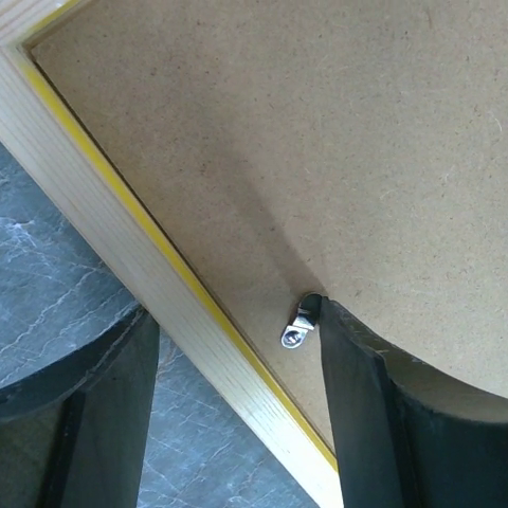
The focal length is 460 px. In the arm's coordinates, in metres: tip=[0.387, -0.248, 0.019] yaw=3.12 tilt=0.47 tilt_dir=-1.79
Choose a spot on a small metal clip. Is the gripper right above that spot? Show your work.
Small metal clip: at (306, 318)
Where the gripper would land: (239, 306)
Offset right in the picture: about 0.022 m
Offset up in the picture: about -0.005 m
Picture right, in the arm's axes = (cos(yaw), sin(yaw)) = (cos(3.12), sin(3.12)) = (-1.000, 0.022)
Picture up, in the arm's axes = (-sin(yaw), cos(yaw)) = (-0.022, -1.000)
Move = offset right * picture right + offset up * picture up = 0.022 * (-1.000, 0.022) + (-0.005) * (-0.022, -1.000) = (-0.022, 0.005) m
Target = tip + move = (0.387, -0.248) + (-0.022, 0.005) = (0.365, -0.243) m
Length of the move = sqrt((-0.022)^2 + 0.005^2) = 0.023 m
Lined up (within 0.02 m)? 0.023 >= 0.02, so no
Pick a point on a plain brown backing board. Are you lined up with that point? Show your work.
Plain brown backing board: at (412, 158)
Where the gripper would land: (239, 306)
Offset right in the picture: about 0.051 m
Offset up in the picture: about 0.049 m
Picture right, in the arm's axes = (cos(yaw), sin(yaw)) = (cos(3.12), sin(3.12)) = (-1.000, 0.022)
Picture up, in the arm's axes = (-sin(yaw), cos(yaw)) = (-0.022, -1.000)
Move = offset right * picture right + offset up * picture up = 0.051 * (-1.000, 0.022) + 0.049 * (-0.022, -1.000) = (-0.052, -0.048) m
Target = tip + move = (0.387, -0.248) + (-0.052, -0.048) = (0.335, -0.296) m
Length of the move = sqrt((-0.052)^2 + (-0.048)^2) = 0.071 m
Lined up (within 0.02 m)? 0.071 >= 0.02, so no
